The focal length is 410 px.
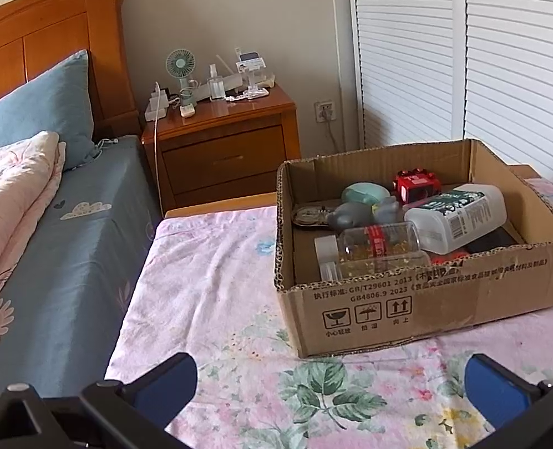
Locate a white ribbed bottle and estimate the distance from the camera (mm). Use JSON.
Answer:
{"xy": [458, 217], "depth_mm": 348}

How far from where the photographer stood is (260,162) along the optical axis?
4.273ft

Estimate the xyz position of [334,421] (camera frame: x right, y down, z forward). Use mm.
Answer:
(40, 144, 276)

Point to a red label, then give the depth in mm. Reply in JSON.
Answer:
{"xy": [377, 240], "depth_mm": 352}

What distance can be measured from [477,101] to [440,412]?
0.738 metres

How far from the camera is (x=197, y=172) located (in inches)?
50.06

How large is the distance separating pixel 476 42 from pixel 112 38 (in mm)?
1098

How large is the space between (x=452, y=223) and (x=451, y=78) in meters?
0.700

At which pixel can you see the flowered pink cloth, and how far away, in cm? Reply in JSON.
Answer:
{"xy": [236, 309], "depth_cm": 40.1}

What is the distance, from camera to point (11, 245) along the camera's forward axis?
765 millimetres

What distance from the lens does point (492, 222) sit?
1.183 feet

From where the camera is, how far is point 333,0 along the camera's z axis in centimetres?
144.7

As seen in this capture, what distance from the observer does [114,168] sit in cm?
107.8

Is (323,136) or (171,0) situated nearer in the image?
(171,0)

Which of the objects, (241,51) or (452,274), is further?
(241,51)

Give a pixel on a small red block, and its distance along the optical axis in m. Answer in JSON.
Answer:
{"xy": [416, 185], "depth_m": 0.464}

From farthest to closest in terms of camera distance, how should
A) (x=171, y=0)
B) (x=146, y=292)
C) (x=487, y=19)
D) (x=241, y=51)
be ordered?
(x=241, y=51) → (x=171, y=0) → (x=487, y=19) → (x=146, y=292)

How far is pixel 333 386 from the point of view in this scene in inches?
11.95

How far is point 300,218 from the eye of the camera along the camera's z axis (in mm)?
475

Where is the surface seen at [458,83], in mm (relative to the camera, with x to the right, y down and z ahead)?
(402, -331, 840)

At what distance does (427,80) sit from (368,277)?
0.919 metres

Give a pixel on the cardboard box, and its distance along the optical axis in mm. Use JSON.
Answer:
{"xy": [425, 297], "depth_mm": 296}
